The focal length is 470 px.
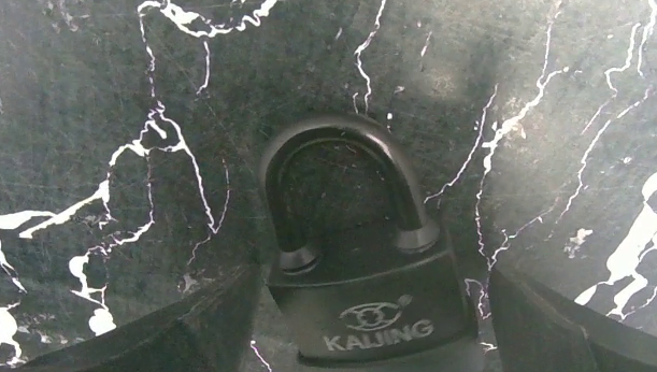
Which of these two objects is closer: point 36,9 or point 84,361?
point 84,361

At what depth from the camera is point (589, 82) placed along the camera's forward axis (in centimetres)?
11.5

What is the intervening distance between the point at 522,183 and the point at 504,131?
0.060 feet

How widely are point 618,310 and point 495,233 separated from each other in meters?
0.063

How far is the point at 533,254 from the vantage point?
5.70 inches

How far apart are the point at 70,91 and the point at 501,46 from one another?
0.354 ft

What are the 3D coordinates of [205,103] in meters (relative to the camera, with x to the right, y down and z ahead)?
(-0.031, -0.021, 0.125)

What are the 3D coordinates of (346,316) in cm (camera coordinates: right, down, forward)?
(0.5, 3.5, 12.5)

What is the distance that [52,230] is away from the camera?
149 millimetres

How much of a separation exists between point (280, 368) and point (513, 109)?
0.127 metres

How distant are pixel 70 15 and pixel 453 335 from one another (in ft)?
0.406

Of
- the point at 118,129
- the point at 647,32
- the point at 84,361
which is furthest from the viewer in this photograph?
the point at 118,129

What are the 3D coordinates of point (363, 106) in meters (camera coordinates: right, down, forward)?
(0.010, -0.020, 0.123)

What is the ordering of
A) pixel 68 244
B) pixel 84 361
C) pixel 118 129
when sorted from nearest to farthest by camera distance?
1. pixel 84 361
2. pixel 118 129
3. pixel 68 244

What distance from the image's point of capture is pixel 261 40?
116 mm

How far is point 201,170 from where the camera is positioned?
0.444 ft

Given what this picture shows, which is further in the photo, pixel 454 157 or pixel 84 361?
pixel 454 157

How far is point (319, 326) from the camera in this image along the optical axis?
128mm

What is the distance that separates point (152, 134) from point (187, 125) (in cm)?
1.0

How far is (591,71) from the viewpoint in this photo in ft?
0.373

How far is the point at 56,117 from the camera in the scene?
0.129m

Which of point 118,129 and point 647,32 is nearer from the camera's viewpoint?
point 647,32

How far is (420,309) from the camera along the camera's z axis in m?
0.122
